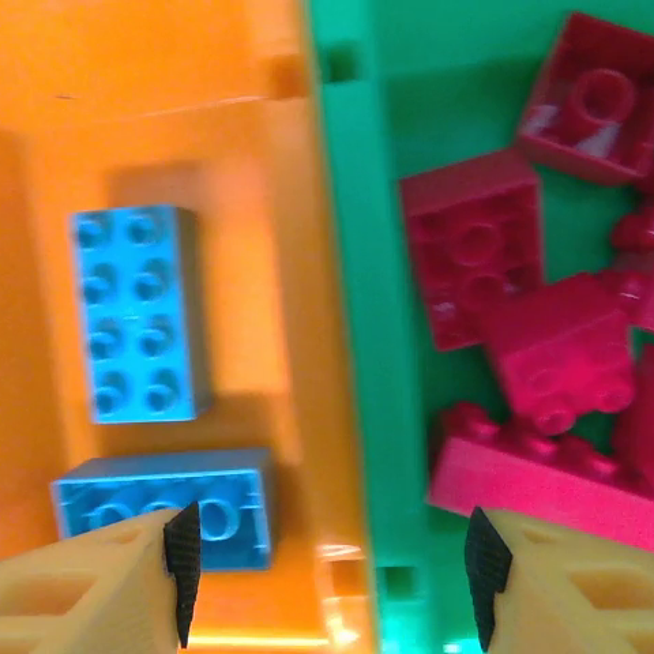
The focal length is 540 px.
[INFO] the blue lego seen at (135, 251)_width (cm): 4
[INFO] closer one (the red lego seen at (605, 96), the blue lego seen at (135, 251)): red lego
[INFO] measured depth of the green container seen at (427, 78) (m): 0.16
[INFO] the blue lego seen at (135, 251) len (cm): 7
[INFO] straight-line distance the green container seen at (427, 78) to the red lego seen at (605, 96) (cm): 5
